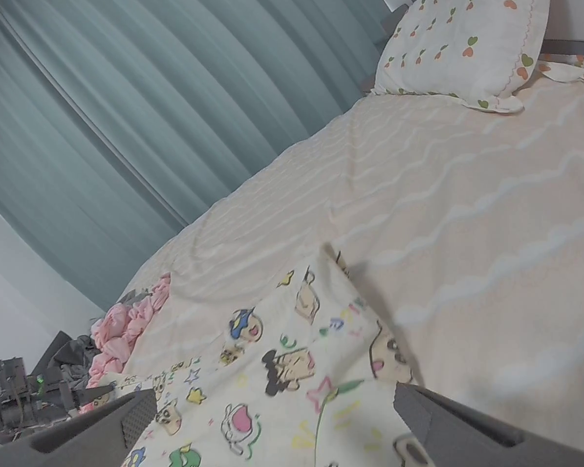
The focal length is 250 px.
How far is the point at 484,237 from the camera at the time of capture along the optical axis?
0.613 ft

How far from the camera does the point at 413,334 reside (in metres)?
0.166

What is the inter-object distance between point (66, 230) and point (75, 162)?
641 millimetres

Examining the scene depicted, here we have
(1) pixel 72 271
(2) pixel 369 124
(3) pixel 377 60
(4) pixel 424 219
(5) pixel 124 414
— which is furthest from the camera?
(1) pixel 72 271

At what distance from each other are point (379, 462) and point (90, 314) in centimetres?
286.9

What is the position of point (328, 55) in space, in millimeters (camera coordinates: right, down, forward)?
(199, -907, 1166)

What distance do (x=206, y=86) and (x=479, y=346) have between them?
4.812ft

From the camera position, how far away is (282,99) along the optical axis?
123.9 cm

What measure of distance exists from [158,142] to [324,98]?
953 millimetres

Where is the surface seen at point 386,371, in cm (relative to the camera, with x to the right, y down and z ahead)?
(5.8, 8.0, 13.3)

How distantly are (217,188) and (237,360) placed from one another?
135.7 centimetres

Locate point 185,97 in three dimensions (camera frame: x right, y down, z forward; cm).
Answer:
(-55.3, -74.3, 121.9)

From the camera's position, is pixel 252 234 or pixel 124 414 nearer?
pixel 124 414

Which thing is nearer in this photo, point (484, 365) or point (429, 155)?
point (484, 365)

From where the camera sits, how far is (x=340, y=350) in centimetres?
14.5

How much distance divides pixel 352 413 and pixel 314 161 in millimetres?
638

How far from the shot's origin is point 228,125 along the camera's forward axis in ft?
4.260

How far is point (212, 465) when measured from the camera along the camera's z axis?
15.4 centimetres

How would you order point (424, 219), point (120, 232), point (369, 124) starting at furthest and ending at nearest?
point (120, 232) → point (369, 124) → point (424, 219)

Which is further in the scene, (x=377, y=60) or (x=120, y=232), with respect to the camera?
(x=120, y=232)

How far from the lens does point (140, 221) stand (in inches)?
61.13

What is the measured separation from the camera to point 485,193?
8.56 inches

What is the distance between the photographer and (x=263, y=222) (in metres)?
0.570
